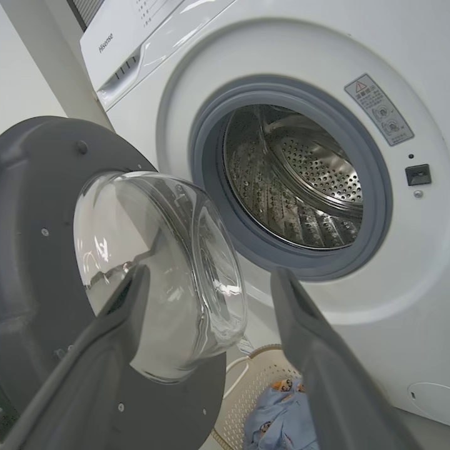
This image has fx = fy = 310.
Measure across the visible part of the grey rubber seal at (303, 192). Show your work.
True size ≈ 30.2 cm
Edges: (234, 82), (353, 270)
Size in the image = √((353 − 234)² + (270 − 82)²) = 222 px
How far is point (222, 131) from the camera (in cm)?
51.4
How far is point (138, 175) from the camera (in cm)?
33.7
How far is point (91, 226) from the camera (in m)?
0.286
